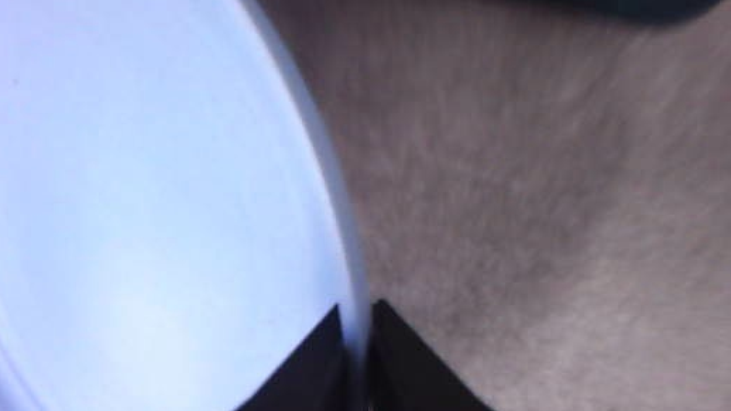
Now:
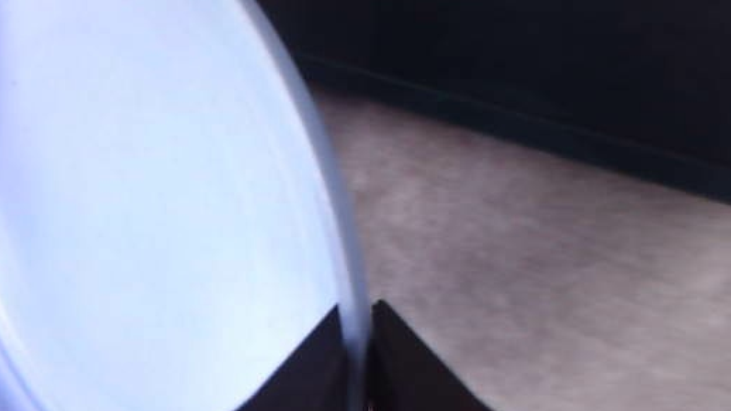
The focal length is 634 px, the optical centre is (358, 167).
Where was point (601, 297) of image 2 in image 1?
[471, 123]
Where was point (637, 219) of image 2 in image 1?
[504, 46]
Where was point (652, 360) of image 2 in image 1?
[516, 178]
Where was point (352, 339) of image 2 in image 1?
on the gripper
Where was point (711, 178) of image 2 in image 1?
out of view
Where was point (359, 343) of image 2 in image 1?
on the gripper
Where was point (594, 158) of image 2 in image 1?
out of view
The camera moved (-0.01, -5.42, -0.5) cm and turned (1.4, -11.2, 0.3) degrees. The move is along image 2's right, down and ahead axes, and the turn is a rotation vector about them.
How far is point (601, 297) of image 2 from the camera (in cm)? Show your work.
Match in image 1: (471, 123)
Lens distortion: small
Corrected for the turn = (471, 123) rotated by (-1.4, 11.2, -0.3) degrees = (605, 136)
Disparity in y = 136 − 297 = -161 px
Pixels from centre = 136 − 167 = -31 px
Depth = (focal length × move down − pixels from centre × move ahead) ÷ disparity = (634 × (-5.42) − (-31) × (-0.5)) ÷ (-161) = (-3436.28 − 15.5) ÷ (-161) = -3451.78 ÷ (-161) = 21.4 cm
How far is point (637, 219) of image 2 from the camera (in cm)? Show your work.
Match in image 1: (504, 46)
Lens distortion: small
Corrected for the turn = (504, 46) rotated by (-1.4, 11.2, -0.3) degrees = (641, 53)
Disparity in y = 53 − 219 = -166 px
Pixels from centre = 53 − 167 = -114 px
Depth = (focal length × move down − pixels from centre × move ahead) ÷ disparity = (634 × (-5.42) − (-114) × (-0.5)) ÷ (-166) = (-3436.28 − 57) ÷ (-166) = -3493.28 ÷ (-166) = 21.0 cm
